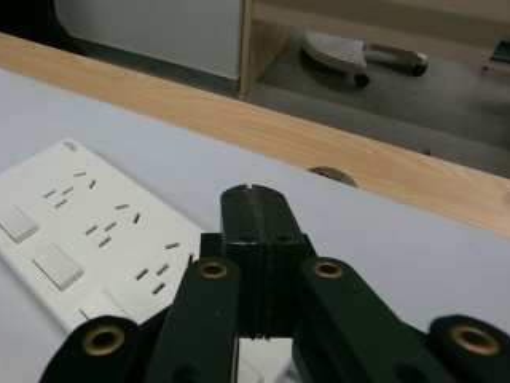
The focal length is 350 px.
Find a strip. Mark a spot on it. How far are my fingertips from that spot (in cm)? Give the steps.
Where the fingertips would meet: at (246, 211), depth ≈ 11.2 cm
Strip: at (72, 240), depth ≈ 19.6 cm
Forward = object depth - fingertip depth = 19.6 - 11.2 = 8.4 cm
Right of the fingertips ≈ -9.2 cm
Down from the fingertips ≈ 2.1 cm
Straight-line distance = √(forward² + right² + down²) = √(8.4² + (-9.2)² + 2.1²) = 12.6 cm
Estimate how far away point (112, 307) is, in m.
0.169
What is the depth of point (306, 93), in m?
1.551
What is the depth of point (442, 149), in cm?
129.8
